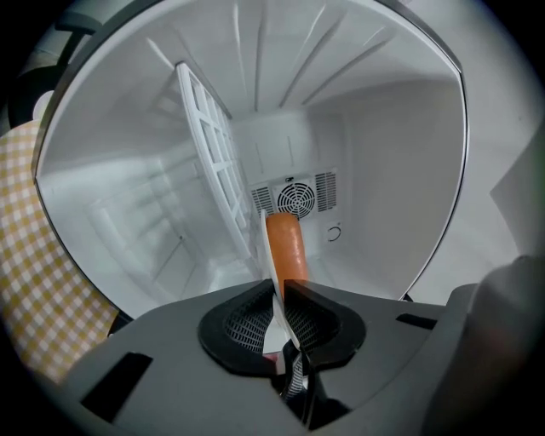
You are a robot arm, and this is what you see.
<question>Please compute the straight-line distance between the round fan grille located at x=295, y=198 and the sausage located at x=287, y=245. Use centimeters.</question>
<answer>14.2</answer>
<question>In this picture, how far from the camera is the sausage located at x=287, y=245? Use centimeters.</question>
<answer>13.0</answer>
<question>quick check: the round fan grille located at x=295, y=198 or the point at x=324, y=102 closer to cam?</question>
<answer>point at x=324, y=102</answer>
